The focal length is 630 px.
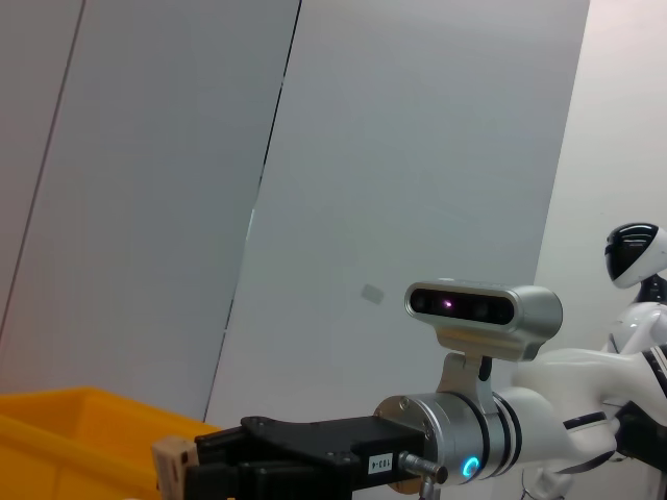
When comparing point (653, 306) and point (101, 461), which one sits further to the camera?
point (653, 306)

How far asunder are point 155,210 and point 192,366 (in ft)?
0.82

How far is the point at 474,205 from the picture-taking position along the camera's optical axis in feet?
2.84

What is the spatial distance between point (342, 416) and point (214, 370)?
19.9cm

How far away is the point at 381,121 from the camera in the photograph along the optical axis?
0.91m

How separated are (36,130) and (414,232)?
507 millimetres

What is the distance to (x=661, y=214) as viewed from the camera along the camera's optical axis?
2.62 metres

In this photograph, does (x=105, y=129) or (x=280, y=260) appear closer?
(x=105, y=129)

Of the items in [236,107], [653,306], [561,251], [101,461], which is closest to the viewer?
[101,461]

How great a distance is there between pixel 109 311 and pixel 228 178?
26.4 cm

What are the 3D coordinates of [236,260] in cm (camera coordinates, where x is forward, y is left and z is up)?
(91.7, 13.1, -1.1)

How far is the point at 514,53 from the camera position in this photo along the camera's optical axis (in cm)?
87.6

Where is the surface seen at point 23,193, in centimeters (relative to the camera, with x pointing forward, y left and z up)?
(52.7, 24.9, 5.0)

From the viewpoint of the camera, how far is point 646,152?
8.746 ft

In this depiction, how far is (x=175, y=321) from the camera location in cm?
79.0

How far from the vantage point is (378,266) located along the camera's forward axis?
885 mm

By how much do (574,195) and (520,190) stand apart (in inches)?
78.16

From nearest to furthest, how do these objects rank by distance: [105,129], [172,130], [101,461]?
[101,461]
[105,129]
[172,130]

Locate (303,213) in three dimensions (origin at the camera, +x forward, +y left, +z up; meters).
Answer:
(0.917, 0.033, 0.059)

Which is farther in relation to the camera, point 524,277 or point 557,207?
point 557,207

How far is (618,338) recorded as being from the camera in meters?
1.93

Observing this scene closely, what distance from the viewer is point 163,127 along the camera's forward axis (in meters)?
0.69

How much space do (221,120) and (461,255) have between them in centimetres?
36.3
